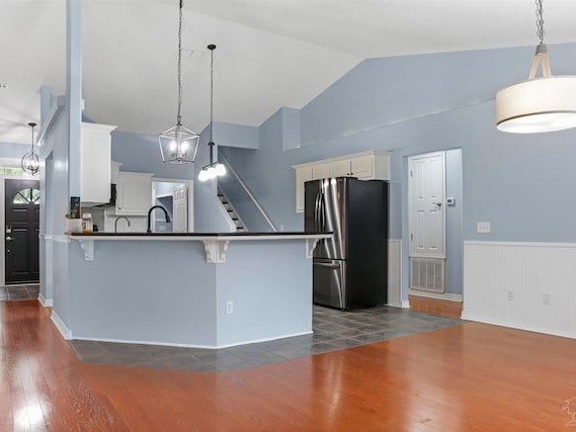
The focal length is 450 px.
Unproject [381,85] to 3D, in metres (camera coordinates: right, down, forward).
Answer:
(1.40, -1.96, 6.68)

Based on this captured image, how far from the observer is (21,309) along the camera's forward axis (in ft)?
20.5

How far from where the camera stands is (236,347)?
4079 mm

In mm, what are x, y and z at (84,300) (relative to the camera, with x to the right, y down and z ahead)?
(-1991, 833, 4414)

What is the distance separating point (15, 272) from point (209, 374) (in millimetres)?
7156

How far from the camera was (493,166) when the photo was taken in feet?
16.8

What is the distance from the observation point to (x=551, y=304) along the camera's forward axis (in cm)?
459

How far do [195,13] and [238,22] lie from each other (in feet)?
1.84

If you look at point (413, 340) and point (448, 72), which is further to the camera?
point (448, 72)

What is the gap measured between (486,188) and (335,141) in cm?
271

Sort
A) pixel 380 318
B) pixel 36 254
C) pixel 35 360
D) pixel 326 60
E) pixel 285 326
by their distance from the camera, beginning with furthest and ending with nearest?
pixel 36 254 → pixel 326 60 → pixel 380 318 → pixel 285 326 → pixel 35 360

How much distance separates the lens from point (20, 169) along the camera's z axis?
891 centimetres

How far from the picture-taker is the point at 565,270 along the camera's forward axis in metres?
4.48

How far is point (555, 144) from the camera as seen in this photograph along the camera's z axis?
4563 millimetres

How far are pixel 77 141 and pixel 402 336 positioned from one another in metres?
3.88

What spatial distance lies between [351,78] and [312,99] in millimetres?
1026

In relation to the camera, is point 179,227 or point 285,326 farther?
point 179,227

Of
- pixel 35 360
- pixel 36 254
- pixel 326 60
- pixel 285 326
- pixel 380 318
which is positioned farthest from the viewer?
pixel 36 254

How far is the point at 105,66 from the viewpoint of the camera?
259 inches

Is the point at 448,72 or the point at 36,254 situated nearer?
the point at 448,72

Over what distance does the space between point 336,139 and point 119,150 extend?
438 cm

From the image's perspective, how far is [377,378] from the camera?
3.25 metres

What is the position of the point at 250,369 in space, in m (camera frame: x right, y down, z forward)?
(-0.29, 1.19, 3.46)
